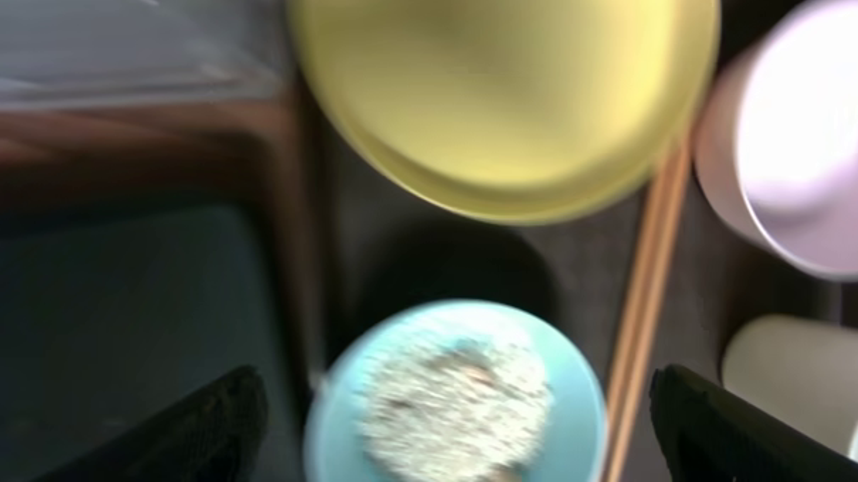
Query: Is the end effector's horizontal position to the left of the light blue bowl at column 562, row 460? (yes/no)
Result: yes
Query: Tell me: right or left, which direction moves the gripper away from the yellow plate at column 508, row 82?
Result: left
Query: Against the light blue bowl at column 562, row 460, is the yellow plate at column 508, row 82 down or up in the picture?
Result: up
